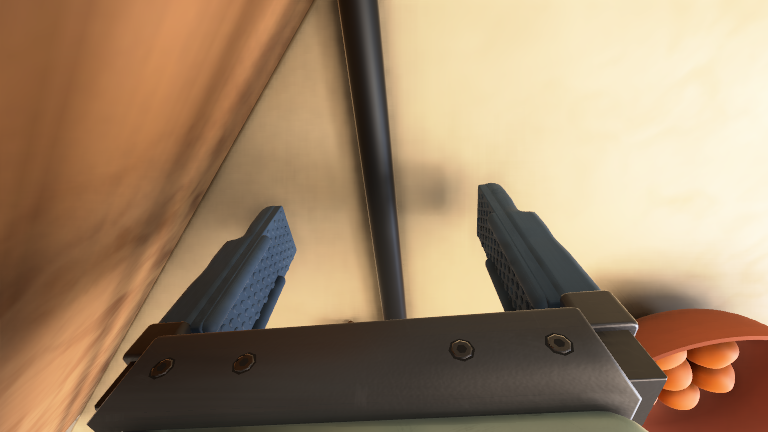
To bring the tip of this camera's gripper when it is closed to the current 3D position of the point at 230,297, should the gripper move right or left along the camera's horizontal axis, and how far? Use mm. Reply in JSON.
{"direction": "left", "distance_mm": 48}

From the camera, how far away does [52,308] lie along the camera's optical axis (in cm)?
9.5

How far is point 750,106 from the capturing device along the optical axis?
141 mm

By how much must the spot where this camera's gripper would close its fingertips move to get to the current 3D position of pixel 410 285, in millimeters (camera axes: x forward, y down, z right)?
(47, 44, 19)

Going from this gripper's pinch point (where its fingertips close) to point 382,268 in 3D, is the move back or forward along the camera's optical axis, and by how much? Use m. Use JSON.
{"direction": "forward", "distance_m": 0.021}

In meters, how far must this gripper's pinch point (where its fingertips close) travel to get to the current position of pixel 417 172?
0.032

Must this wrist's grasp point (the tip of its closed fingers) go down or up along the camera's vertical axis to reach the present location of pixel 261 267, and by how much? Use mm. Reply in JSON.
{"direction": "down", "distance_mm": 19}

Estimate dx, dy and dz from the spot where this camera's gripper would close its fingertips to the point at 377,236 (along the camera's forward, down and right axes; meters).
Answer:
(0.011, 0.009, -0.002)

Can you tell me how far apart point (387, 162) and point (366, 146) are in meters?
0.013

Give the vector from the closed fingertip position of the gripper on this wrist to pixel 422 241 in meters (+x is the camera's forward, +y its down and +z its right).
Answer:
(0.030, 0.014, 0.025)

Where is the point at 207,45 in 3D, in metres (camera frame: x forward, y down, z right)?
(0.078, -0.044, -0.045)

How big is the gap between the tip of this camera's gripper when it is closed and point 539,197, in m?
0.088

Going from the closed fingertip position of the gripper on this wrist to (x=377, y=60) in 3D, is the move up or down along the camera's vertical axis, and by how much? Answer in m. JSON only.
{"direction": "up", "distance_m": 0.065}

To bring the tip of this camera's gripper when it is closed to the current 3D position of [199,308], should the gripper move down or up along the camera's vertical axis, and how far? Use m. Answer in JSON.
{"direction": "down", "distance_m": 0.026}

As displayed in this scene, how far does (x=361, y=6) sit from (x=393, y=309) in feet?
0.513

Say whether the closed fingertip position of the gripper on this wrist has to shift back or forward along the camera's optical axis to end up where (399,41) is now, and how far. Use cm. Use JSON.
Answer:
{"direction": "back", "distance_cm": 2.1}

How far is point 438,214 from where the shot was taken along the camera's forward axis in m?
0.174

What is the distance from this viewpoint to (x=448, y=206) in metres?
0.171

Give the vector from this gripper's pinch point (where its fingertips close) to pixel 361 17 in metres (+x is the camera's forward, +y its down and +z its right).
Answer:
(-0.038, -0.077, -0.007)
